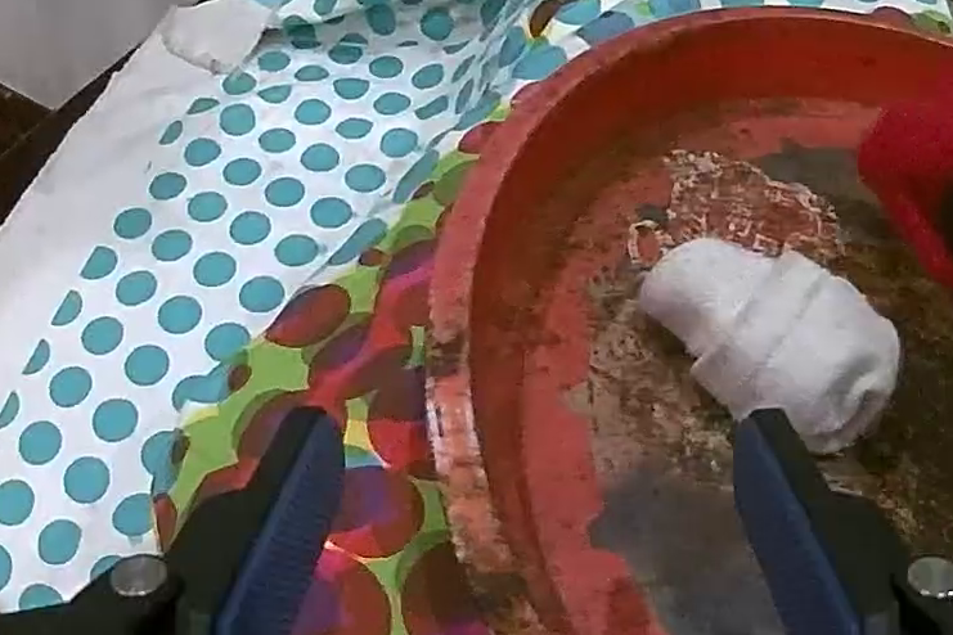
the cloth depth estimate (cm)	43.1
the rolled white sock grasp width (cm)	4.6
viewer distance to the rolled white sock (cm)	18.8
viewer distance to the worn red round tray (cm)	21.9
